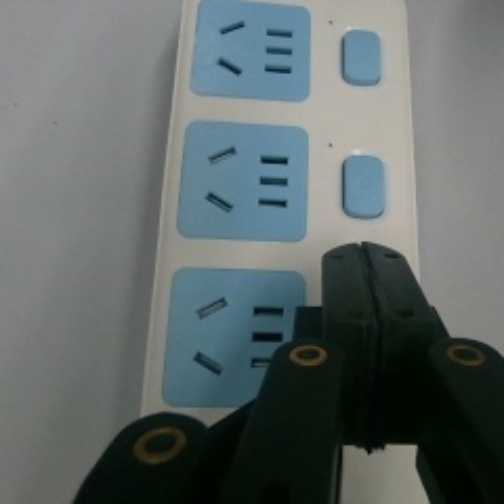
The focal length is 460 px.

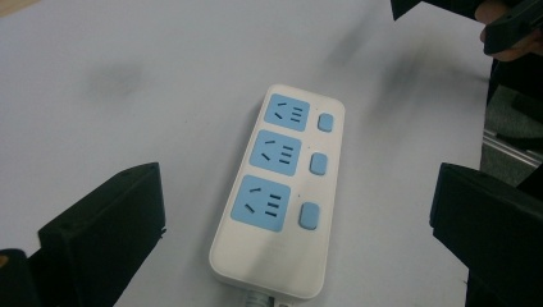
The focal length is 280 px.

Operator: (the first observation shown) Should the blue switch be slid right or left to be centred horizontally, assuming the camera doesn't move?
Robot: left
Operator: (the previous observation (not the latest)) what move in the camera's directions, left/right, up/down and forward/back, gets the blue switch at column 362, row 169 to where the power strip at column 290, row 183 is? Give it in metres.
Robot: left 0.020, down 0.004 and back 0.002
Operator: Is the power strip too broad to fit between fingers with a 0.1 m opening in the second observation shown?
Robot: no
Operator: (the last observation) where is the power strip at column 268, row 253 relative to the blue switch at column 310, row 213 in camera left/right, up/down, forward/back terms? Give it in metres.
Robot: left 0.028, down 0.022 and back 0.016
